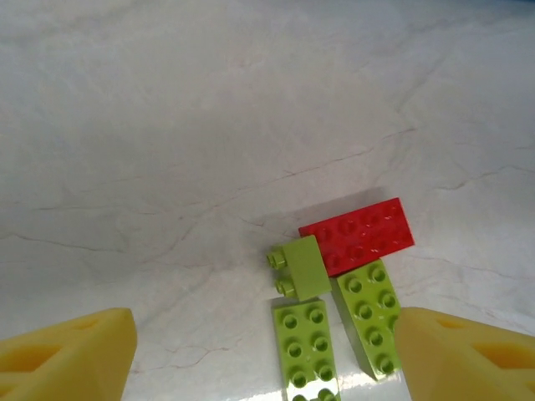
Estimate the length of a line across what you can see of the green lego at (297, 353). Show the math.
Actual size ≈ 3.2 cm
Edges: (279, 357), (332, 348)
Apparent size = √((332 - 279)² + (357 - 348)²) = 54 px
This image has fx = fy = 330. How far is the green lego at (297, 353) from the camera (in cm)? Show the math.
Depth = focal length · actual size / apparent size = 330 · 3.2 / 54 = 19.6 cm
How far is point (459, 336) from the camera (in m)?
0.071
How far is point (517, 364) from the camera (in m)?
0.069
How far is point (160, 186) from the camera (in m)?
0.198
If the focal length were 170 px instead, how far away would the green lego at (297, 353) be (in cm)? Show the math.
Depth = focal length · actual size / apparent size = 170 · 3.2 / 54 = 10.1 cm
